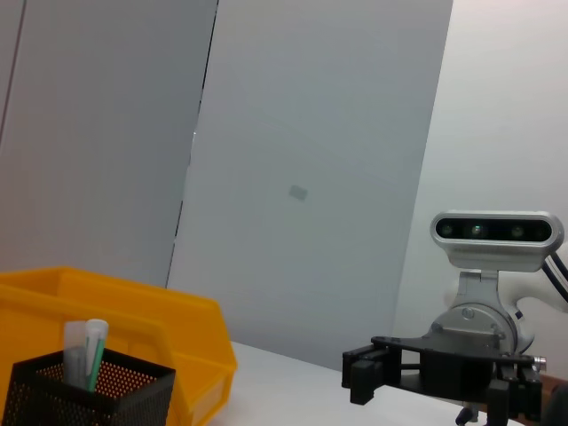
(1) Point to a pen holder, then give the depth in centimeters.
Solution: (84, 394), 30 centimeters
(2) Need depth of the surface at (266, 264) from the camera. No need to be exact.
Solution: approx. 95 centimeters
